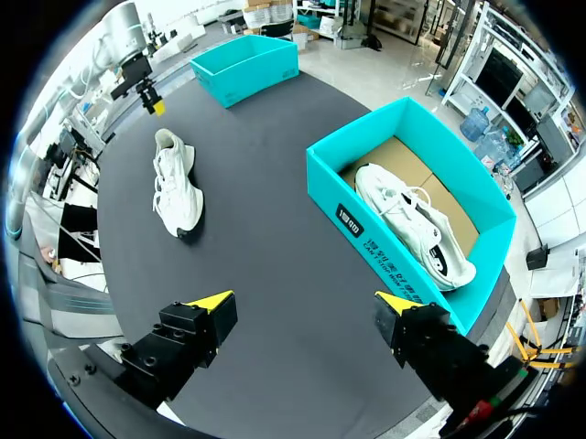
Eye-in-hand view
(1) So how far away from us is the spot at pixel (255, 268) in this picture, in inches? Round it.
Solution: 14 inches
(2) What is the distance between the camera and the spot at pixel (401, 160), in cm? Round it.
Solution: 41 centimetres
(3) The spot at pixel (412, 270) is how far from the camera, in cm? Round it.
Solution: 22 centimetres
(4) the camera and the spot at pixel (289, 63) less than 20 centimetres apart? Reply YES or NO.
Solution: NO
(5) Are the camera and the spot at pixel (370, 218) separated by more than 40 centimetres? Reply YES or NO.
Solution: NO
